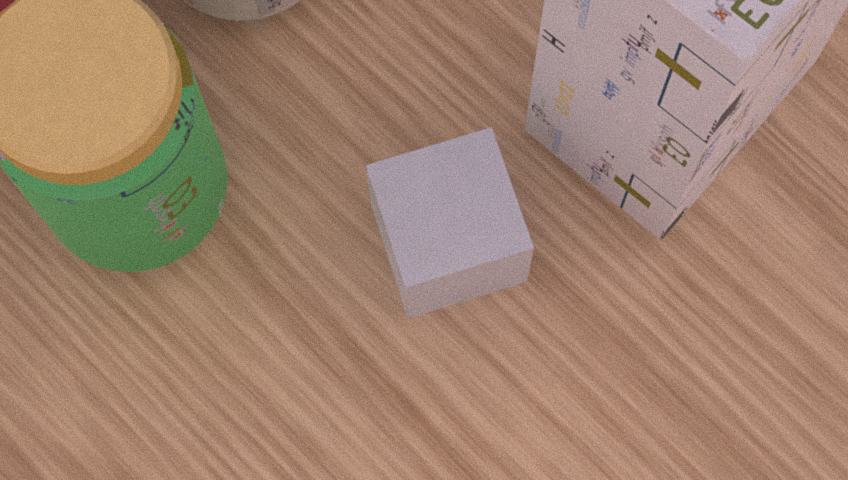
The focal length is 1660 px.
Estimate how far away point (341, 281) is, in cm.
59.8
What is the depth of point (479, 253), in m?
0.55
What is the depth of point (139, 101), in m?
0.50
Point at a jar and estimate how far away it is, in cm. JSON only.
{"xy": [108, 131], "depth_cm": 49.5}
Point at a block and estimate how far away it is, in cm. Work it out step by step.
Pixel: (450, 222)
Endpoints: (384, 242), (517, 201)
Apparent span = sqrt((517 - 384)**2 + (242 - 201)**2) = 139 px
Physical span ~ 4.7 cm
Depth = focal length * physical span / apparent span = 1660 * 4.7 / 139 = 56.1 cm
